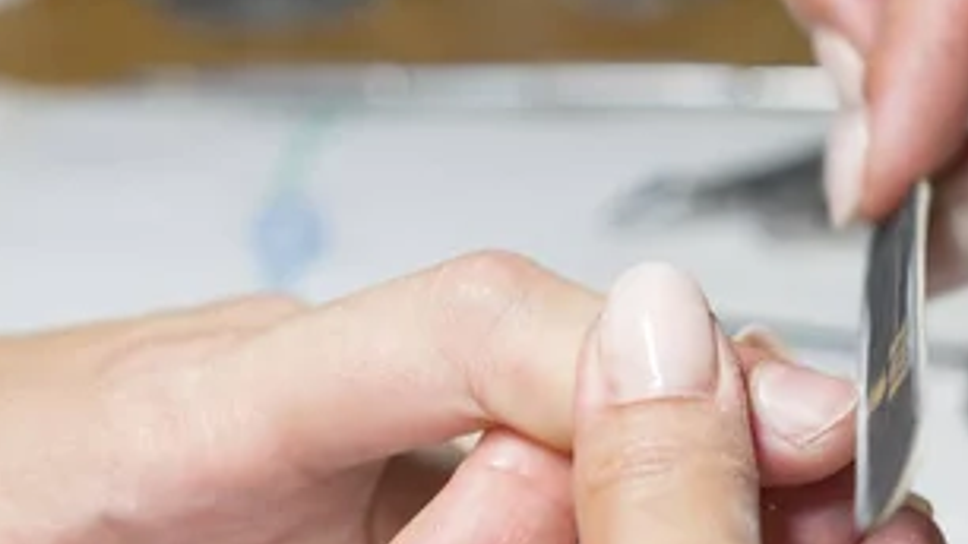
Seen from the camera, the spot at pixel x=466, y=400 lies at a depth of 18.7 in.
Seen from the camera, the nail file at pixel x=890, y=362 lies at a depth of 18.7 in.
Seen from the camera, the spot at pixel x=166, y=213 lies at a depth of 26.6 in.
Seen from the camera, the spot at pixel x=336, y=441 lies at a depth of 18.9 in.
